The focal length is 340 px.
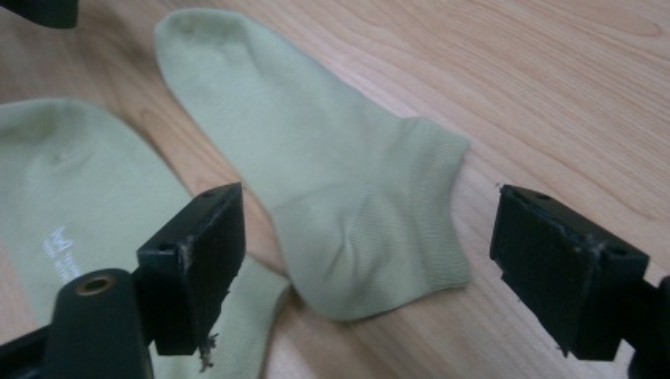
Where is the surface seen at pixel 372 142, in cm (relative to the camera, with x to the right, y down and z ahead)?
(1.8, -2.2, 16.5)

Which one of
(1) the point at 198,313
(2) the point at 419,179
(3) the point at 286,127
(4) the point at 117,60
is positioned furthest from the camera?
(4) the point at 117,60

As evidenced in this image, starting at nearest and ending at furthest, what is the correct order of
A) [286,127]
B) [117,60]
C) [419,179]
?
[419,179], [286,127], [117,60]

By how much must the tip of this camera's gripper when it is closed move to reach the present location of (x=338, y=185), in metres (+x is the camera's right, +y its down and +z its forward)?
(-0.007, -0.008, 0.045)

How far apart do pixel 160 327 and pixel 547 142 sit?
0.546 feet

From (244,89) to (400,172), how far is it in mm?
96

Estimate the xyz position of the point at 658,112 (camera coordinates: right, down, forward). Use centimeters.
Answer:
(14.9, -3.5, 15.8)

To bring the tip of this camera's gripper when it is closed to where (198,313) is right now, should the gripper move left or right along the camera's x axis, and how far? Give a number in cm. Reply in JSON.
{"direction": "left", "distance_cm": 3.6}

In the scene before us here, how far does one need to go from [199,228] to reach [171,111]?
13.6 centimetres

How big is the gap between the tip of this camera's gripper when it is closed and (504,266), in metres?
0.045

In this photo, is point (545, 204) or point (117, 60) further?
point (117, 60)

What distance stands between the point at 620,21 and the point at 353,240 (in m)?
0.184

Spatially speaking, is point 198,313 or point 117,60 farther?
point 117,60

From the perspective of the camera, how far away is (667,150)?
0.492ft

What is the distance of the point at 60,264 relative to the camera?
15.3cm

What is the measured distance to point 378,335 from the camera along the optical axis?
13.1 cm

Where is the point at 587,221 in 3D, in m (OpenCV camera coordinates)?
(0.054, 0.007, 0.074)

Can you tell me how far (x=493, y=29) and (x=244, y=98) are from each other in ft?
0.461

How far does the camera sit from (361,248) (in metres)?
0.144

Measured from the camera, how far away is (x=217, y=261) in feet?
0.260

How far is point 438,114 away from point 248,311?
0.125 metres

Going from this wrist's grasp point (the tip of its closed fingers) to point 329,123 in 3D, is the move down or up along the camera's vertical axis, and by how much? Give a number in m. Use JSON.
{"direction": "up", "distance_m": 0.039}

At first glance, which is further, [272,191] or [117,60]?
[117,60]

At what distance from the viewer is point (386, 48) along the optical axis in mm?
187

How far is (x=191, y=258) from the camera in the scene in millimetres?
67

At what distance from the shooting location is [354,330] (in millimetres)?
132

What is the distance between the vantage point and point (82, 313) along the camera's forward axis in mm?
55
